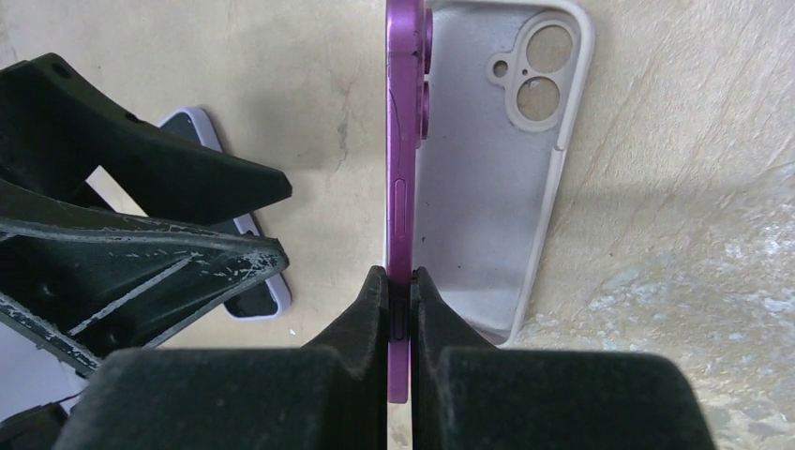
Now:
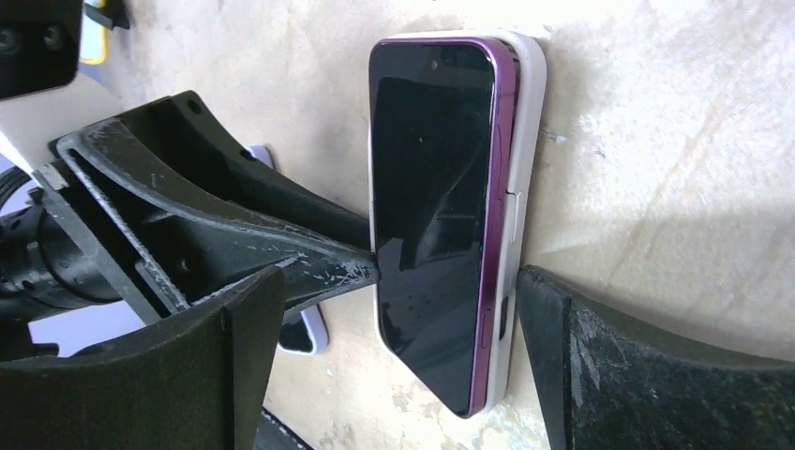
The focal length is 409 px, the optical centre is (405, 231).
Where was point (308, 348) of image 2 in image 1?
[273, 310]
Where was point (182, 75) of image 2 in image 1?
[63, 27]
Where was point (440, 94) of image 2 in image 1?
moved
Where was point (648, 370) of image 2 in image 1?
on the gripper
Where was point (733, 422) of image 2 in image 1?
on the gripper
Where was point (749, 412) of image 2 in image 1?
on the gripper
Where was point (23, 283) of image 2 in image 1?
out of view
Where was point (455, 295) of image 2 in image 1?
moved
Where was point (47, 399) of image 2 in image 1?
on the gripper
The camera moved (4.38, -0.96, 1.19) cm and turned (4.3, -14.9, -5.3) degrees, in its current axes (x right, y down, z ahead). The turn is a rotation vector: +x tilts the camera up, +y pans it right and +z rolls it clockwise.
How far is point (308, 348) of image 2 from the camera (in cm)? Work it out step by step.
Match in image 1: (273, 310)
Lens distortion: small
Corrected for the turn = (273, 310) rotated by (-4.3, 14.9, 5.3) degrees = (375, 330)
Parallax in x = 375 − 308 = 67 px
Pixels from centre = 375 − 405 = -30 px
Depth = (focal length × move right − pixels from centre × move ahead) / parallax = (409 × 4.38 − (-30) × 1.19) / 67 = (1791.42 − (-35.7)) / 67 = 1827.12 / 67 = 27.3 cm
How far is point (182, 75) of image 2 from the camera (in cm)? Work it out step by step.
Match in image 1: (63, 27)
Lens distortion: small
Corrected for the turn = (63, 27) rotated by (-4.3, 14.9, 5.3) degrees = (236, 70)
Parallax in x = 236 − 182 = 54 px
Pixels from centre = 236 − 405 = -169 px
Depth = (focal length × move right − pixels from centre × move ahead) / parallax = (409 × 4.38 − (-169) × 1.19) / 54 = (1791.42 − (-201.11)) / 54 = 1992.53 / 54 = 36.9 cm
